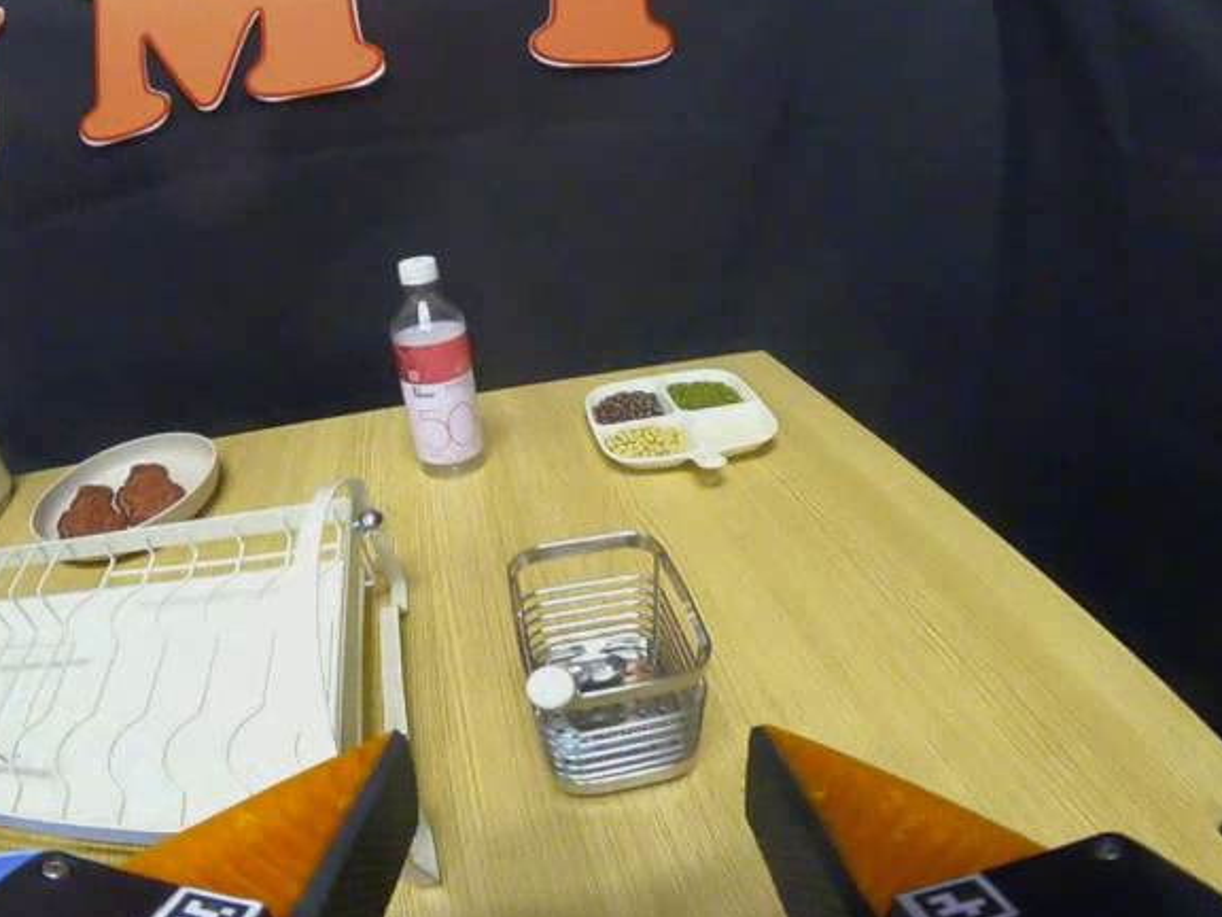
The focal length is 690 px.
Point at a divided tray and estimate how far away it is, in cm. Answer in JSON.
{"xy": [684, 419], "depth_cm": 56.4}
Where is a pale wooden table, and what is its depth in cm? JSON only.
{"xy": [892, 627], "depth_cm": 35.3}
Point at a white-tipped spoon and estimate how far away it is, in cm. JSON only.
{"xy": [552, 688], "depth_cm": 25.1}
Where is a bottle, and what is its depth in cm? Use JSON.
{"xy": [440, 374], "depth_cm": 51.5}
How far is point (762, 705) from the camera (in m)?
0.313
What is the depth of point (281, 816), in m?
0.100
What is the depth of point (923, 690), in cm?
30.4
